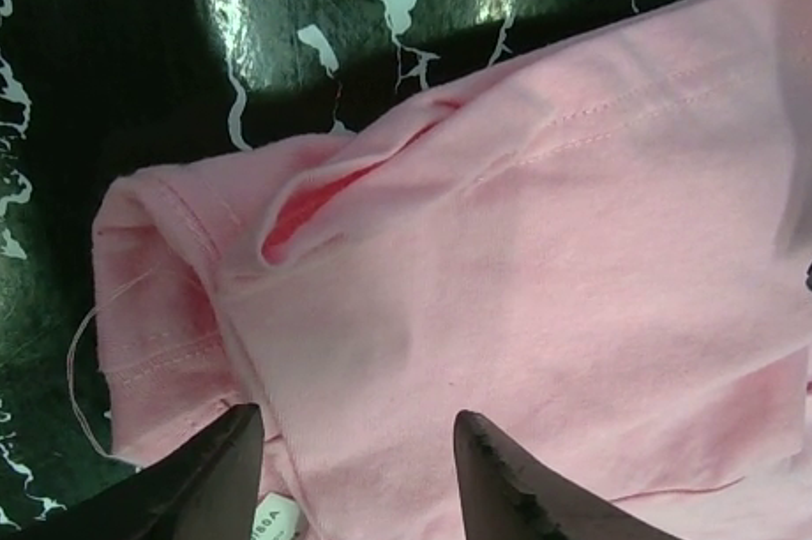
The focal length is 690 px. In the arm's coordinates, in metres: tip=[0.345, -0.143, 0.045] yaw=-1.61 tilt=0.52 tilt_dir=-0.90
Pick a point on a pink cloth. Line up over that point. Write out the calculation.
Pink cloth: at (565, 246)
Spot straight below the gripper: (335, 392)
Error right in the image ≈ 0.058 m
Error up in the image ≈ 0.028 m
Image right, in the arm's axes = (cos(yaw), sin(yaw)) = (cos(-1.61), sin(-1.61)) = (-0.039, -0.999)
Image up, in the arm's axes = (-sin(yaw), cos(yaw)) = (0.999, -0.039)
Move = error right × image right + error up × image up = 0.058 × (-0.039, -0.999) + 0.028 × (0.999, -0.039) = (0.026, -0.059) m
Goal = tip + move = (0.345, -0.143) + (0.026, -0.059) = (0.371, -0.202) m
Distance to move = √(0.026² + (-0.059)²) = 0.064 m
Lined up to begin with (within 0.02 m)? 0.064 ≥ 0.02, so no
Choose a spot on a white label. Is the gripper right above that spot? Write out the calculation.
White label: at (276, 537)
Spot straight below the gripper: (335, 392)
Error right in the image ≈ -0.013 m
Error up in the image ≈ -0.059 m
Image right, in the arm's axes = (cos(yaw), sin(yaw)) = (cos(-1.61), sin(-1.61)) = (-0.039, -0.999)
Image up, in the arm's axes = (-sin(yaw), cos(yaw)) = (0.999, -0.039)
Move = error right × image right + error up × image up = -0.013 × (-0.039, -0.999) + (-0.059) × (0.999, -0.039) = (-0.058, 0.015) m
Goal = tip + move = (0.345, -0.143) + (-0.058, 0.015) = (0.287, -0.128) m
Distance to move = √((-0.058)² + 0.015²) = 0.060 m
Lined up (within 0.02 m)? 0.060 ≥ 0.02, so no
